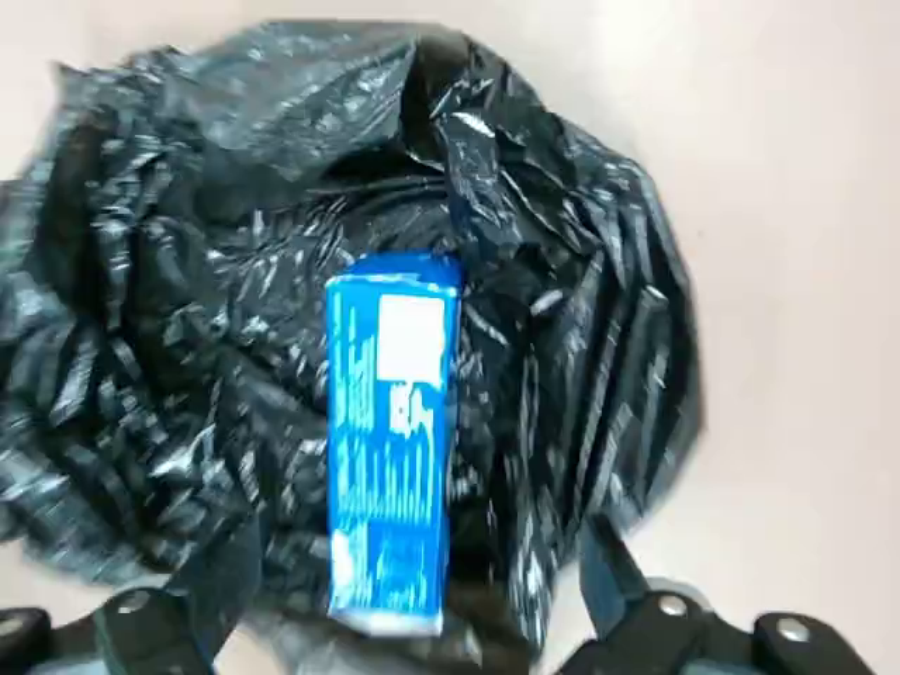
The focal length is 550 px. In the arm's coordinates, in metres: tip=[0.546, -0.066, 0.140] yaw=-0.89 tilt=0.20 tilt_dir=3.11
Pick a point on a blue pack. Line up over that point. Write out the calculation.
Blue pack: at (397, 438)
Where the gripper would land: (473, 375)
Gap right in the image ≈ -0.029 m
Gap up in the image ≈ -0.014 m
Image right, in the arm's axes = (cos(yaw), sin(yaw)) = (cos(-0.89), sin(-0.89)) = (0.629, -0.777)
Image up, in the arm's axes = (-sin(yaw), cos(yaw)) = (0.777, 0.629)
Move = gap right × image right + gap up × image up = -0.029 × (0.629, -0.777) + (-0.014) × (0.777, 0.629) = (-0.029, 0.014) m
New position = tip + move = (0.546, -0.066) + (-0.029, 0.014) = (0.517, -0.052) m
Distance to move = √((-0.029)² + 0.014²) = 0.032 m
Already lined up (within 0.02 m)? 0.032 ≥ 0.02, so no
